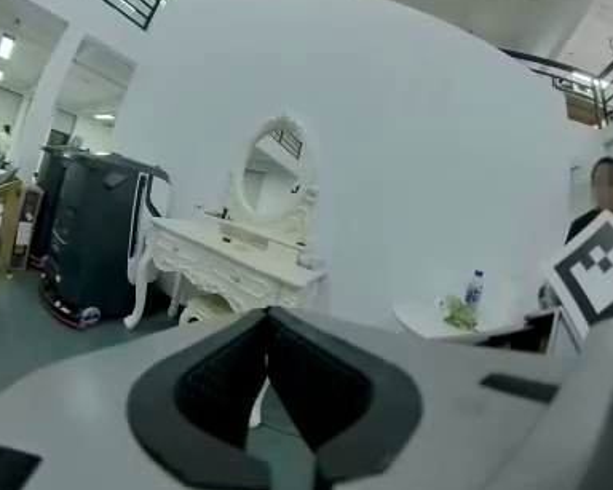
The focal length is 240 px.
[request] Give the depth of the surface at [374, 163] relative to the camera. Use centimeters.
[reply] approximately 125.4 centimeters
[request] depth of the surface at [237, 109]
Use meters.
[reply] approximately 1.463 meters
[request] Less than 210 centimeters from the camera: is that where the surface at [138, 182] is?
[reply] yes
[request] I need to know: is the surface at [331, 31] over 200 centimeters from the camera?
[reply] no
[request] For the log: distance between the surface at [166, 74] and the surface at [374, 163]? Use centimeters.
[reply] approximately 214.2 centimeters
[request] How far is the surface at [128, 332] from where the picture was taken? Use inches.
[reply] approximately 49.3 inches
